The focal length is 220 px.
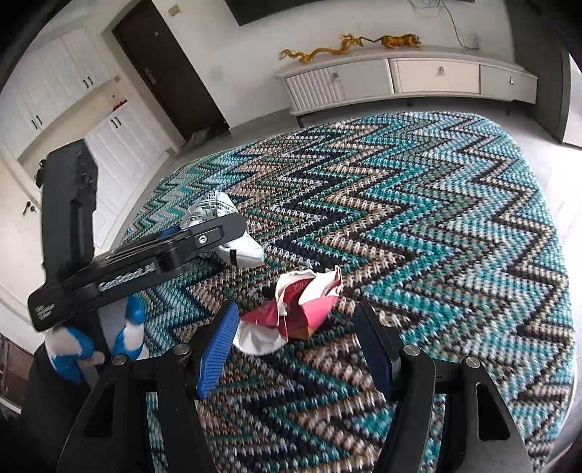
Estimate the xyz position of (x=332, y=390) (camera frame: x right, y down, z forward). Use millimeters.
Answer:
(20, 79, 105)

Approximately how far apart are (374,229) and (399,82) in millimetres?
1291

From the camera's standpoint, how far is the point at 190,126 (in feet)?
6.886

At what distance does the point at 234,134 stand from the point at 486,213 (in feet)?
5.914

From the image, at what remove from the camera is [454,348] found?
0.091 meters

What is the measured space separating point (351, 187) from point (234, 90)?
5.324 feet

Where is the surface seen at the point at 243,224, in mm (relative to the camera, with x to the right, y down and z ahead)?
(-37, -16, 155)

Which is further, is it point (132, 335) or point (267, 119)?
point (267, 119)

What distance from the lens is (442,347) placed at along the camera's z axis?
0.095 m

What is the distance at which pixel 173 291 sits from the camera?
191 millimetres

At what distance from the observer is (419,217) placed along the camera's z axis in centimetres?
14.4

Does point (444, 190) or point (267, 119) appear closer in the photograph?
point (444, 190)

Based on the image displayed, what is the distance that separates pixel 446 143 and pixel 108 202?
2.352 metres

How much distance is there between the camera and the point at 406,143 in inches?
7.44

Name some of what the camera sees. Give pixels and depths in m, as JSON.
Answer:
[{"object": "rug", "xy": [437, 218], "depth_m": 0.137}, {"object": "dark door", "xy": [171, 73], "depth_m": 1.511}]

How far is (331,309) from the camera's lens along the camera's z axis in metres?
0.133

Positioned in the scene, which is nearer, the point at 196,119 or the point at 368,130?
the point at 368,130

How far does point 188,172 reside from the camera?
33.2 centimetres
